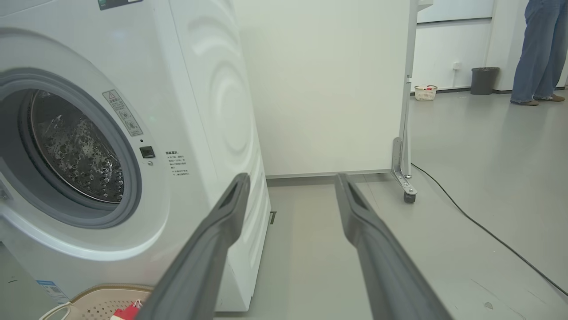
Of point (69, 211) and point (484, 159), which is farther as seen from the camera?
point (484, 159)

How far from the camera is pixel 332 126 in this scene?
100.9cm

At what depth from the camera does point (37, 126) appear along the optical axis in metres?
0.497

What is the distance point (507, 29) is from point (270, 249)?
12.176 feet

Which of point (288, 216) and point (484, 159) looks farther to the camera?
point (484, 159)

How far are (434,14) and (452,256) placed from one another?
3326 millimetres

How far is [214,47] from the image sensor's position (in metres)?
0.490

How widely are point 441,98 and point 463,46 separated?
0.770 metres

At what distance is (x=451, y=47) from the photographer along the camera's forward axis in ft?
9.130

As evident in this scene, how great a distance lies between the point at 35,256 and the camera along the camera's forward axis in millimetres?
548

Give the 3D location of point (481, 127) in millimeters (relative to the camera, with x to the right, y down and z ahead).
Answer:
(1586, -381, 1645)

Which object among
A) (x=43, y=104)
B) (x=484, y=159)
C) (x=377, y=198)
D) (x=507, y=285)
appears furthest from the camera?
(x=484, y=159)

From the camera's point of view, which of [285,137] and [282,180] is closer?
[285,137]

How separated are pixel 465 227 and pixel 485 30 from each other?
339.7cm

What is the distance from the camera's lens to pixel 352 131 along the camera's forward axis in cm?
101.3

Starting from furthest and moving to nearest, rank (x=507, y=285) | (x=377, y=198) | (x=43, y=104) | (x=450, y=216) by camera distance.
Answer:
(x=377, y=198)
(x=450, y=216)
(x=507, y=285)
(x=43, y=104)

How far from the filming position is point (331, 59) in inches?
34.76

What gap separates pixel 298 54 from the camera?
0.887 m

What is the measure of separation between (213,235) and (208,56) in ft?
1.612

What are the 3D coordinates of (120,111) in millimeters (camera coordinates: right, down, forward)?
(-276, -112, 375)

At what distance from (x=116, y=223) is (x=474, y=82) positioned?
3.935 meters

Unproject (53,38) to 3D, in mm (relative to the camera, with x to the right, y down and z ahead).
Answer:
(-348, -212, 318)

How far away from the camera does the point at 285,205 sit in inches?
42.08
